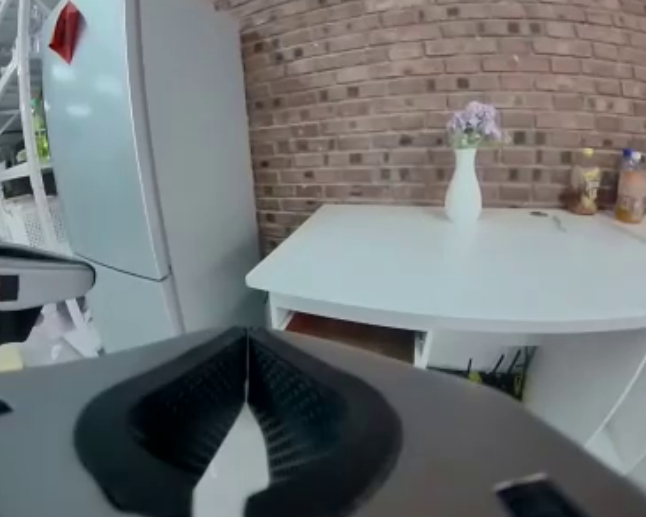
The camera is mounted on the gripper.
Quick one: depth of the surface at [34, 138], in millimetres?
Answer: 507
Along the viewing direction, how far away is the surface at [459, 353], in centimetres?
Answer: 104.2
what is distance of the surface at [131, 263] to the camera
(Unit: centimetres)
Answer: 59.0
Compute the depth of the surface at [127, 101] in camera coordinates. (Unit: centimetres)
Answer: 40.2
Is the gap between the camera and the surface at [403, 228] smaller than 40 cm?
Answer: No.
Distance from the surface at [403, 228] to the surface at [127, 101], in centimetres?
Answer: 76.3
